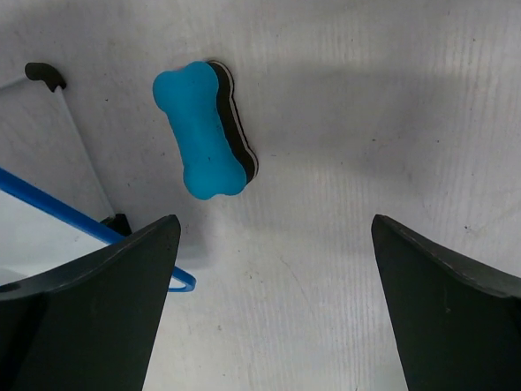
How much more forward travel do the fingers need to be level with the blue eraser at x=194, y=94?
6.4 cm or so.
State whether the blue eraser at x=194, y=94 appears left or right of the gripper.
From what I can see, left.
